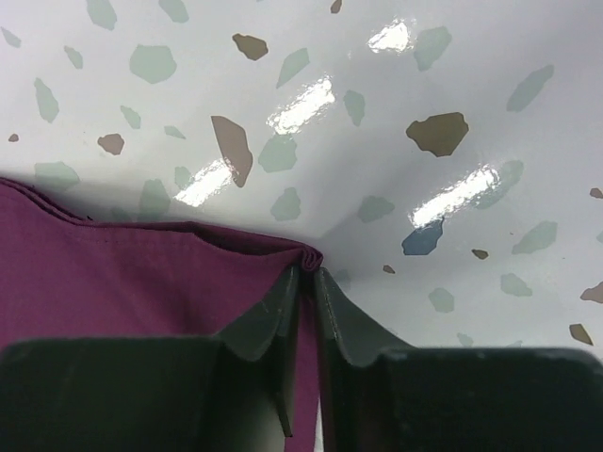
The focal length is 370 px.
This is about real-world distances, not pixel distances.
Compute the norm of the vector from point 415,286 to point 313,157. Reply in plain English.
Somewhere around 65 millimeters.
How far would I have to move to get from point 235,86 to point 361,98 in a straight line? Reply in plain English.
That's roughly 45 millimeters.
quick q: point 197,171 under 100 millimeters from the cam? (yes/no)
No.
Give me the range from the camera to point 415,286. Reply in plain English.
About 149 millimeters.
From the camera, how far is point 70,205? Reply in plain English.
Maybe 159 millimeters.
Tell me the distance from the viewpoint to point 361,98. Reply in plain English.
The camera is 127 millimeters from point 361,98.
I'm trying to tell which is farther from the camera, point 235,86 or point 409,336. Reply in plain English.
Point 235,86, it's more distant.
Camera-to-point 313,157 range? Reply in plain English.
Its depth is about 137 millimeters.
